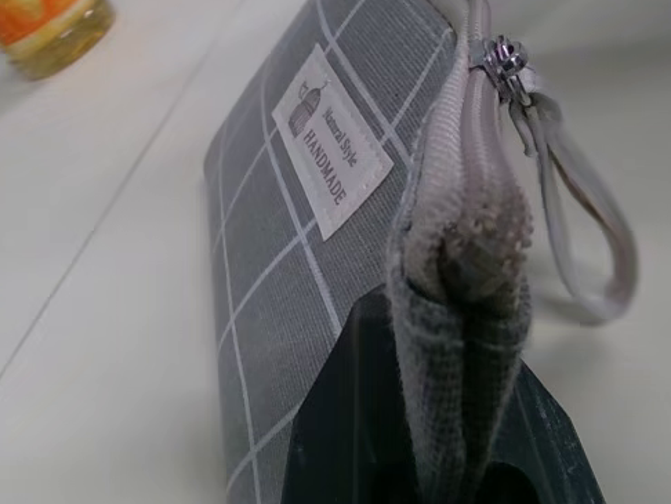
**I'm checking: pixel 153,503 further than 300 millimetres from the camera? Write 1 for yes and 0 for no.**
0

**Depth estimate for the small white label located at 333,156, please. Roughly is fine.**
143 millimetres.

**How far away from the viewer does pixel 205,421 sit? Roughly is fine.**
163 millimetres.

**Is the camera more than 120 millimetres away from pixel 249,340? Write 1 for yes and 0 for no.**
1

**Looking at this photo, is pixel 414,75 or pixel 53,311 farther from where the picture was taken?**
Pixel 53,311.

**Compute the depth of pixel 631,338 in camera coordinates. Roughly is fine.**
120 millimetres.

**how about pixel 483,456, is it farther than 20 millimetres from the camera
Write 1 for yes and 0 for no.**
1

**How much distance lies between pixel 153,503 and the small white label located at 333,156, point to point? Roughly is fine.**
110 millimetres.

